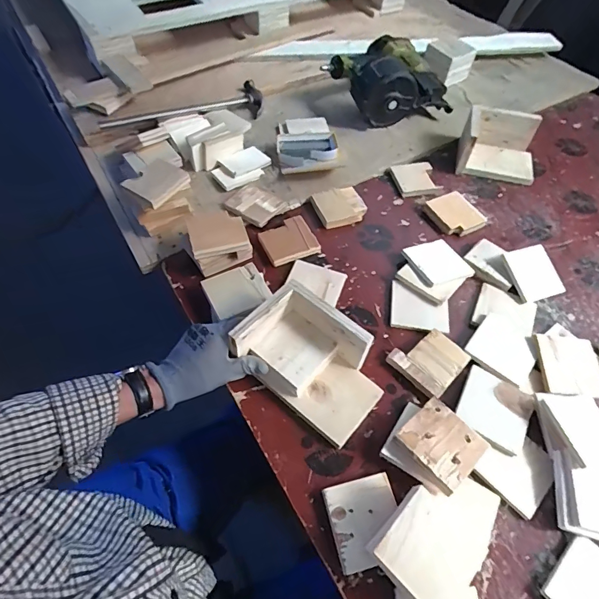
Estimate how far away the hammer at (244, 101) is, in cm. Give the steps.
Opposite edges: (98, 122), (261, 110)
Real size parallel to the image plane ~ 36.6 cm
Apparent size = sqrt((261 - 98)**2 + (122 - 110)**2) = 163 px
Focal length ~ 400 px
Distance from the camera = focal length * real size / apparent size = 400 * 36.6 / 163 = 89.8 cm
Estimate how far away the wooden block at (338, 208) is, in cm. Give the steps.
Opposite edges: (316, 213), (363, 201)
Real size parallel to the image plane ~ 9.5 cm
Apparent size = sqrt((363 - 316)**2 + (213 - 201)**2) = 49 px
Distance from the camera = focal length * real size / apparent size = 400 * 9.5 / 49 = 77.6 cm
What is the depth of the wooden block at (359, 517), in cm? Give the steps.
Opposite edges: (353, 480), (376, 567)
Real size parallel to the image plane ~ 10.8 cm
Apparent size = sqrt((376 - 353)**2 + (567 - 480)**2) = 90 px
Distance from the camera = focal length * real size / apparent size = 400 * 10.8 / 90 = 48.0 cm
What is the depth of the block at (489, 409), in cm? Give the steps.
Opposite edges: (461, 393), (527, 429)
Real size parallel to the image plane ~ 10.6 cm
Apparent size = sqrt((527 - 461)**2 + (429 - 393)**2) = 75 px
Distance from the camera = focal length * real size / apparent size = 400 * 10.6 / 75 = 56.5 cm
